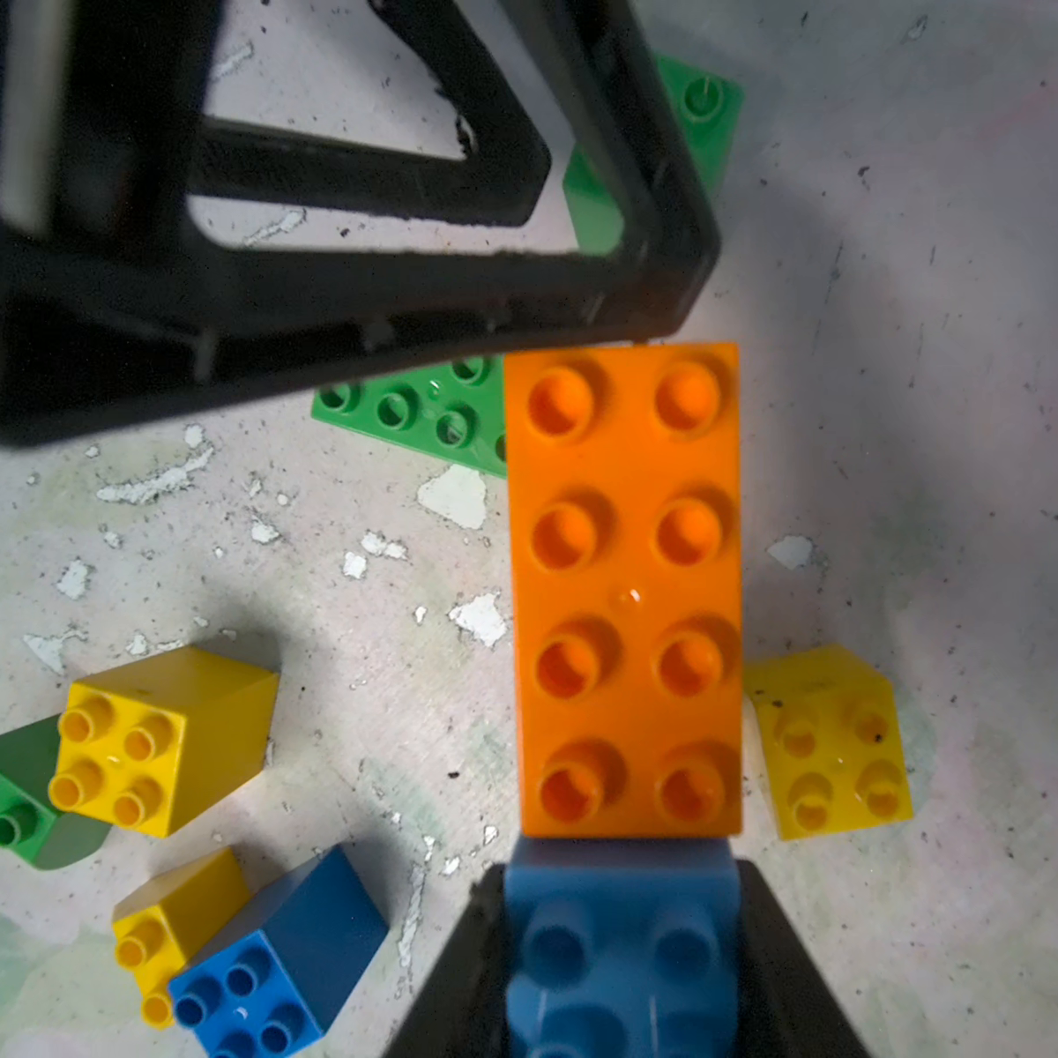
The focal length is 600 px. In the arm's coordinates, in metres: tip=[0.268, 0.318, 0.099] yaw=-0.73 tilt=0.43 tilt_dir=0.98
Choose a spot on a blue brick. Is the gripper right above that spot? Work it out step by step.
Blue brick: pixel (622, 953)
Where the gripper would land: (610, 888)
Error right in the image ≈ 0.003 m
Error up in the image ≈ 0.003 m
Image right, in the arm's axes = (cos(yaw), sin(yaw)) = (cos(-0.73), sin(-0.73)) = (0.745, -0.667)
Image up, in the arm's axes = (-sin(yaw), cos(yaw)) = (0.667, 0.745)
Move = error right * image right + error up * image up = 0.003 * (0.745, -0.667) + 0.003 * (0.667, 0.745) = (0.004, 0.000) m
New position = tip + move = (0.268, 0.318) + (0.004, 0.000) = (0.272, 0.318) m
Distance to move = sqrt(0.004^2 + 0.000^2) = 0.004 m
Lined up (within 0.02 m)? 0.004 < 0.02, so yes
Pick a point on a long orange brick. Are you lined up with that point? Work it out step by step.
Long orange brick: pixel (627, 596)
Where the gripper would land: (610, 888)
Error right in the image ≈ 0.003 m
Error up in the image ≈ 0.044 m
Image right, in the arm's axes = (cos(yaw), sin(yaw)) = (cos(-0.73), sin(-0.73)) = (0.745, -0.667)
Image up, in the arm's axes = (-sin(yaw), cos(yaw)) = (0.667, 0.745)
Move = error right * image right + error up * image up = 0.003 * (0.745, -0.667) + 0.044 * (0.667, 0.745) = (0.032, 0.031) m
New position = tip + move = (0.268, 0.318) + (0.032, 0.031) = (0.300, 0.349) m
Distance to move = sqrt(0.032^2 + 0.031^2) = 0.045 m
Lined up (within 0.02 m)? 0.045 >= 0.02, so no
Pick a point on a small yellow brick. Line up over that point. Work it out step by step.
Small yellow brick: pixel (832, 741)
Where the gripper would land: (610, 888)
Error right in the image ≈ 0.049 m
Error up in the image ≈ 0.006 m
Image right, in the arm's axes = (cos(yaw), sin(yaw)) = (cos(-0.73), sin(-0.73)) = (0.745, -0.667)
Image up, in the arm's axes = (-sin(yaw), cos(yaw)) = (0.667, 0.745)
Move = error right * image right + error up * image up = 0.049 * (0.745, -0.667) + 0.006 * (0.667, 0.745) = (0.041, -0.028) m
New position = tip + move = (0.268, 0.318) + (0.041, -0.028) = (0.309, 0.290) m
Distance to move = sqrt(0.041^2 + (-0.028)^2) = 0.050 m
Lined up already (within 0.02 m)? 0.050 >= 0.02, so no
